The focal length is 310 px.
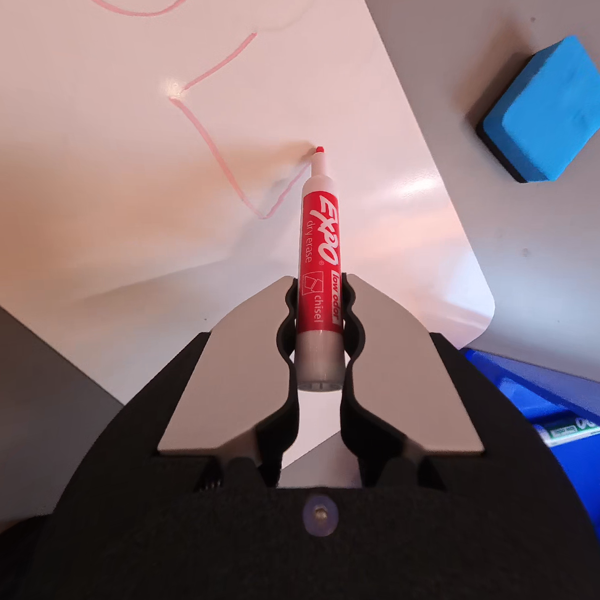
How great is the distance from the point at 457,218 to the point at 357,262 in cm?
6.8

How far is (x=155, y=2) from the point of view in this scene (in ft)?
0.445

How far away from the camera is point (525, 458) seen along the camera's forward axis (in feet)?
0.190

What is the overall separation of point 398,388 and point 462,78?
0.571 feet

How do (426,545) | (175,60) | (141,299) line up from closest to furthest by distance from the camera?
1. (426,545)
2. (175,60)
3. (141,299)

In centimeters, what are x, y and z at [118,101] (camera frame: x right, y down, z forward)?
(-8.1, -9.0, 14.6)

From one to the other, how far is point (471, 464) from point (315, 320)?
2.41 inches

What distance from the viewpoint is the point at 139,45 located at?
140 mm

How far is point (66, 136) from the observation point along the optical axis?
0.148m

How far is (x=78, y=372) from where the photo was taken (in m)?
0.186

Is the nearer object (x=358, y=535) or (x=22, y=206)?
(x=358, y=535)

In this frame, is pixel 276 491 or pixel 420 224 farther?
pixel 420 224

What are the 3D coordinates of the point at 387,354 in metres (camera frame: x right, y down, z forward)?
(0.025, 0.015, 0.085)

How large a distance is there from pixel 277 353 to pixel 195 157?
0.118 m

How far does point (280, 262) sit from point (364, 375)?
0.362 feet

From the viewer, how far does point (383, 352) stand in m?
0.086

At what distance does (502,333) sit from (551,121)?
0.135 m

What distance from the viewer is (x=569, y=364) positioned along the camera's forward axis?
9.13 inches

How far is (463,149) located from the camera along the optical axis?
169 millimetres

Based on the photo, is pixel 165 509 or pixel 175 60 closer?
pixel 165 509

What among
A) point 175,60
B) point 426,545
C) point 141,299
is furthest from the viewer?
point 141,299

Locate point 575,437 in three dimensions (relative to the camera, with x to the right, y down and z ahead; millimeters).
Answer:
(221, 110, 230)

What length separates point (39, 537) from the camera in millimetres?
204
